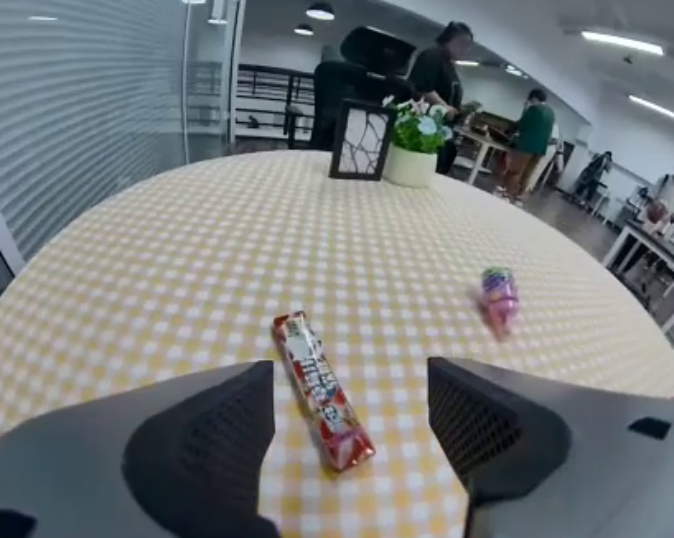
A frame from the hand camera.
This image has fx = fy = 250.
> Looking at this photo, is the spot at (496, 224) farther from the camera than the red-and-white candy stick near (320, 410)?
Yes.
